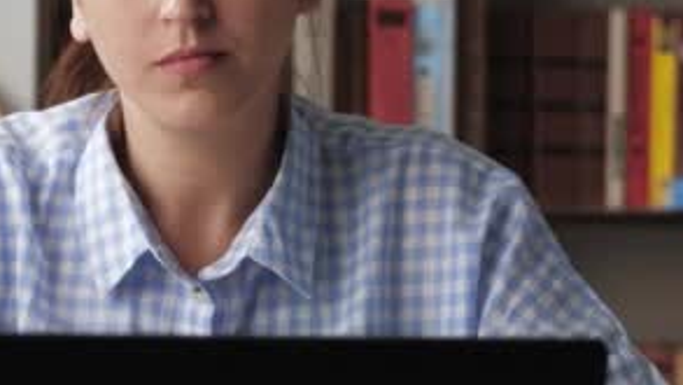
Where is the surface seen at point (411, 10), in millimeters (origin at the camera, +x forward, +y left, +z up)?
(2878, -108, 283)

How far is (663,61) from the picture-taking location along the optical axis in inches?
115

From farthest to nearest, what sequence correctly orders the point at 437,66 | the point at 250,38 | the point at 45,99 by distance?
the point at 437,66 > the point at 45,99 > the point at 250,38

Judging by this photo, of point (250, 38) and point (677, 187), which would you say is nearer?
point (250, 38)

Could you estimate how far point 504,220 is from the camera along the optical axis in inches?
58.4

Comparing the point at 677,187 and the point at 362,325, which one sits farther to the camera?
the point at 677,187

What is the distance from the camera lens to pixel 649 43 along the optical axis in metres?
2.92

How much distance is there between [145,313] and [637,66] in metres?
1.65

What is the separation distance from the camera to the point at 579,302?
57.0 inches

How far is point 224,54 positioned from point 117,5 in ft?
0.27

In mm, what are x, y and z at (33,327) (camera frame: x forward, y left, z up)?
(1407, 236, -104)

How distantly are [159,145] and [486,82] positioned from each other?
153cm

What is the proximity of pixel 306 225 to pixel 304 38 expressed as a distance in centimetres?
132

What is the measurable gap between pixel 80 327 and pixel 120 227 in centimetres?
9

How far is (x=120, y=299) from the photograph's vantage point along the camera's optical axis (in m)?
1.41

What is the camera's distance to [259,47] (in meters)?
1.32

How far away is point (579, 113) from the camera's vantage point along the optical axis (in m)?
2.91

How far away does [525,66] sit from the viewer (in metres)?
2.91

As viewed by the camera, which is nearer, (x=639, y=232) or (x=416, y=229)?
(x=416, y=229)

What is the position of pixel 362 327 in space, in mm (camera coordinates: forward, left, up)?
(1432, -16, -105)

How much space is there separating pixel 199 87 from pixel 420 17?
5.30 feet

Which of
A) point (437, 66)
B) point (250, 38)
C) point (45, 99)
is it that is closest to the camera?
point (250, 38)

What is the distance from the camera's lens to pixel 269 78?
4.47 feet
